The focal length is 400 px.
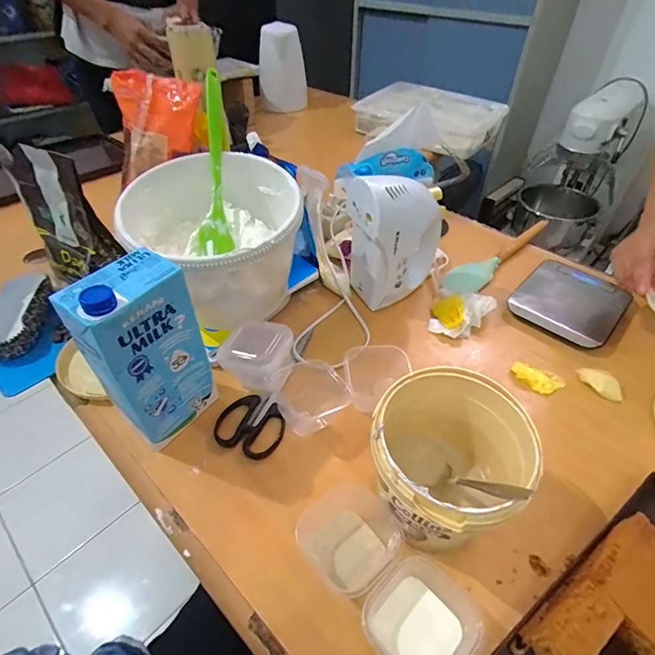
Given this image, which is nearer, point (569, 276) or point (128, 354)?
point (128, 354)

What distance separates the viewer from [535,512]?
41.1 cm

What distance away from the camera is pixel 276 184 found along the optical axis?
549mm

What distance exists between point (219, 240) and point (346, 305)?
214 mm

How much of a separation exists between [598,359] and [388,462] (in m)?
0.394

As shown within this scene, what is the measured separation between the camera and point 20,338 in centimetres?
52.1

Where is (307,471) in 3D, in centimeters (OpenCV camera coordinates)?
(-2.2, 15.6, 43.6)

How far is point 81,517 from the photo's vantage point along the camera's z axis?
178.8 centimetres

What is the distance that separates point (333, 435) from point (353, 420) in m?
0.029

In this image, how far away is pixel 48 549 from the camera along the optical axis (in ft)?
5.725

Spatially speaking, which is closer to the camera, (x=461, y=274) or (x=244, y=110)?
(x=461, y=274)

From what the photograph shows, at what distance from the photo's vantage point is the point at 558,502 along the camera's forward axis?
419 mm

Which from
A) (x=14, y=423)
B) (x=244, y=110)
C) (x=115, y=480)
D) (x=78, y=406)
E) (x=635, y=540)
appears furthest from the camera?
(x=115, y=480)

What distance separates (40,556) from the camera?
172.9 cm

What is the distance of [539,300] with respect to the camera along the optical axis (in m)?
0.599

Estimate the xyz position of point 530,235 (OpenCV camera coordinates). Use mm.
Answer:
(373, -169, 740)

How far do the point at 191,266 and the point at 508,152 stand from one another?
2.311 metres

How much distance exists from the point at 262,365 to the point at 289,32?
1177 millimetres

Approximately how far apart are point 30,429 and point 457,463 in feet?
5.246

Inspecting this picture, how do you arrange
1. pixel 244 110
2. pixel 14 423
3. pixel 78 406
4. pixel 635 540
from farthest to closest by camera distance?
pixel 14 423 → pixel 244 110 → pixel 78 406 → pixel 635 540

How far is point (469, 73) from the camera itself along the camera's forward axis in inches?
76.49

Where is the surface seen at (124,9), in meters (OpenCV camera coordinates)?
(-0.536, -0.839, 1.061)
